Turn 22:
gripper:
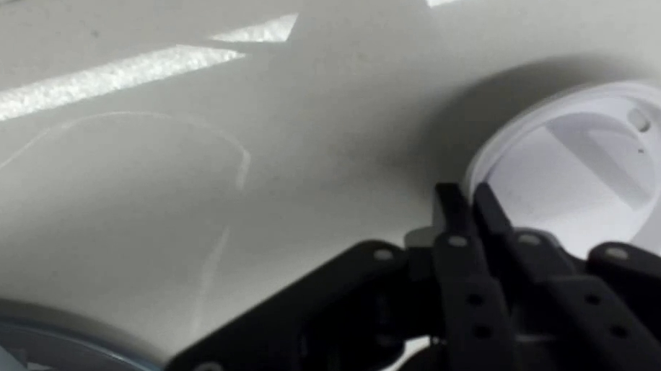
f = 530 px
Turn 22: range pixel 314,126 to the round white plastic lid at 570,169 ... 8.7 centimeters
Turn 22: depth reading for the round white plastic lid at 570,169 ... 17.4 centimeters
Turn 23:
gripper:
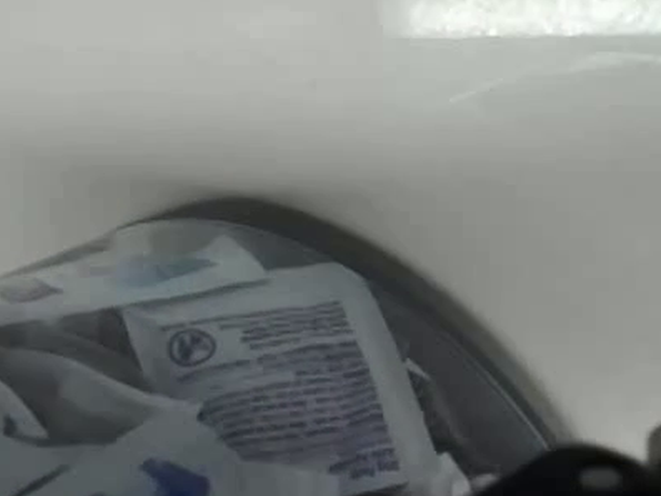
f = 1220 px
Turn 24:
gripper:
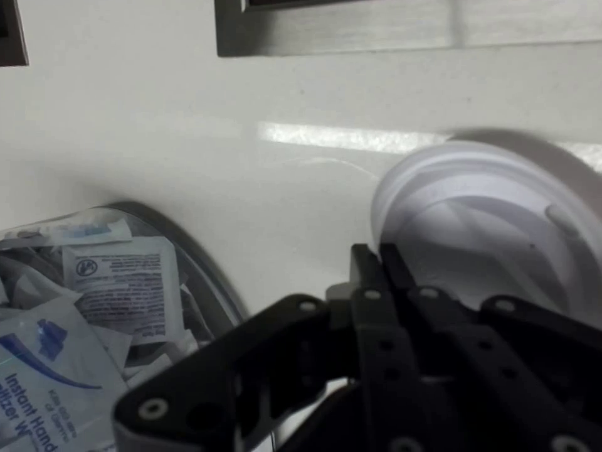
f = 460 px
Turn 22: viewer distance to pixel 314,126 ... 16.7 centimeters
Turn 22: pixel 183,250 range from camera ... 18.7 centimeters
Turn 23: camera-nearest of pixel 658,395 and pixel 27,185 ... pixel 658,395
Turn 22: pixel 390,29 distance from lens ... 15.4 centimeters
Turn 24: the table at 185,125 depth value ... 22.4 centimeters
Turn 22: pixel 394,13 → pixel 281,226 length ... 8.0 centimeters
